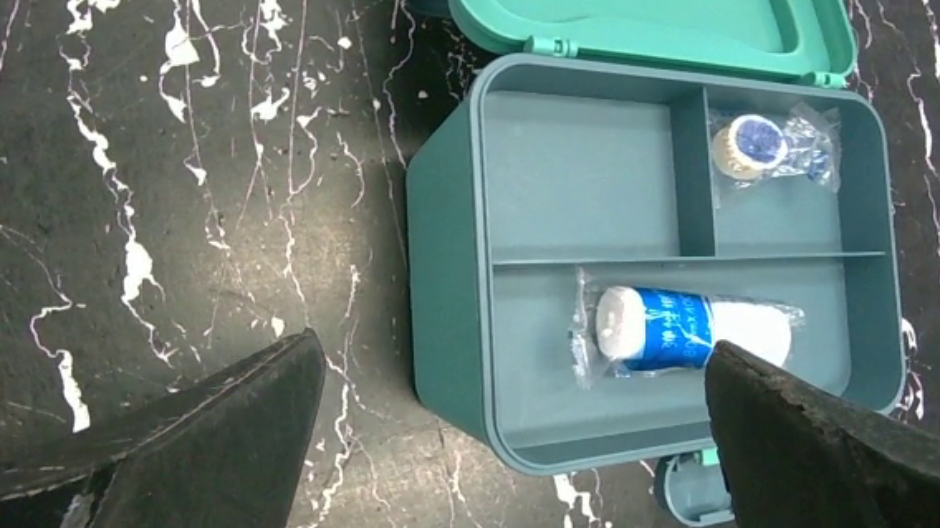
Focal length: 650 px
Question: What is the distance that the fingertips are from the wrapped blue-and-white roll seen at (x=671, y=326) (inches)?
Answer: It's 4.9 inches.

